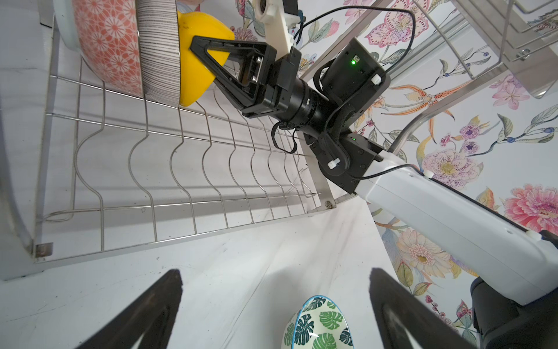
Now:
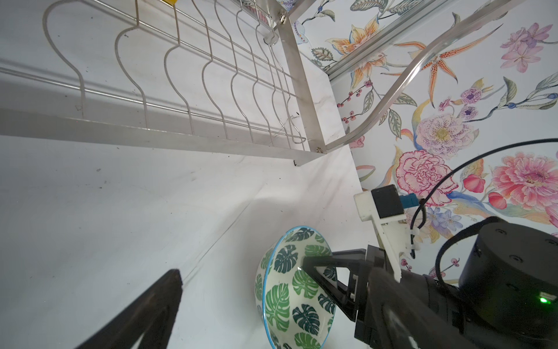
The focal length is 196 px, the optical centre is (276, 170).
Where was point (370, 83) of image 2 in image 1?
[371, 122]
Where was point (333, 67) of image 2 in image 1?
hidden
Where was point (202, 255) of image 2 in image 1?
[235, 319]
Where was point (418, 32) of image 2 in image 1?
[411, 76]
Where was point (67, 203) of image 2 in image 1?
[139, 290]
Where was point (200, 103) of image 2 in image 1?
[224, 181]
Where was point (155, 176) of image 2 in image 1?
[196, 254]
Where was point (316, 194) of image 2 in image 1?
[330, 241]
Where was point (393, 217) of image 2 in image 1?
moved
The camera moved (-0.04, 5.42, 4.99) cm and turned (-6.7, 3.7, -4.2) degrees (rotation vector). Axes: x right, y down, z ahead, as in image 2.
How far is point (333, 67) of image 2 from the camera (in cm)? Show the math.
Match in image 1: hidden, so can't triangulate
Depth ~ 70.6 cm
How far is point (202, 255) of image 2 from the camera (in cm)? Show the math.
Match in image 1: (235, 319)
Lens distortion: small, but non-square pixels can throw off triangulation
Depth ~ 20.0 cm
